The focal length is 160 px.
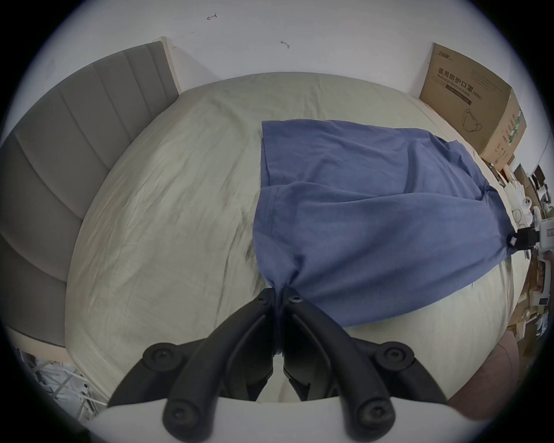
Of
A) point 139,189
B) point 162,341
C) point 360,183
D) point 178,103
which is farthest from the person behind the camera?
point 178,103

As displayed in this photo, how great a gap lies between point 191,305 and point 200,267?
41 mm

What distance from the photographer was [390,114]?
0.337 m

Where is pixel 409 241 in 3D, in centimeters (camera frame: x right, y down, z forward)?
(14.8, 2.1, 14.5)

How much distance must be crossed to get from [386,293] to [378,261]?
3.4 centimetres

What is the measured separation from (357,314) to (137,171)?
17.28 inches

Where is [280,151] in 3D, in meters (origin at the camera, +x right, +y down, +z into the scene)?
(0.006, -0.107, 0.235)

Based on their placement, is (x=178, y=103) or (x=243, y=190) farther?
(x=178, y=103)

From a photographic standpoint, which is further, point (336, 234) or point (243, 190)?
point (243, 190)

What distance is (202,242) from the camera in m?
0.169

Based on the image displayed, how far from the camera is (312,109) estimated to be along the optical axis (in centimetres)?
32.0

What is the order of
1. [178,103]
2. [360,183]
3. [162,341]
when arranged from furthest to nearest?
[178,103]
[360,183]
[162,341]

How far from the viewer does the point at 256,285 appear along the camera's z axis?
0.476 ft

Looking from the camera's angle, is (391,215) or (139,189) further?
(139,189)

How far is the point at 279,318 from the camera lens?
0.088m

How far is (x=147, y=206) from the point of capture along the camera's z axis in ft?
0.668

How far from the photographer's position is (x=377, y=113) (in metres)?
0.327

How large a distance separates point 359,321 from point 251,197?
7.00 inches

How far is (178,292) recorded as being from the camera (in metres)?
0.143

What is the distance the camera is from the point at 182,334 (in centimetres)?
12.0

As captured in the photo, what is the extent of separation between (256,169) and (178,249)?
0.475ft

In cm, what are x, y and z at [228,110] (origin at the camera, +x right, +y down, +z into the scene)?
(-12.4, -28.6, 34.4)

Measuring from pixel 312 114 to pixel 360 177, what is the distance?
203mm
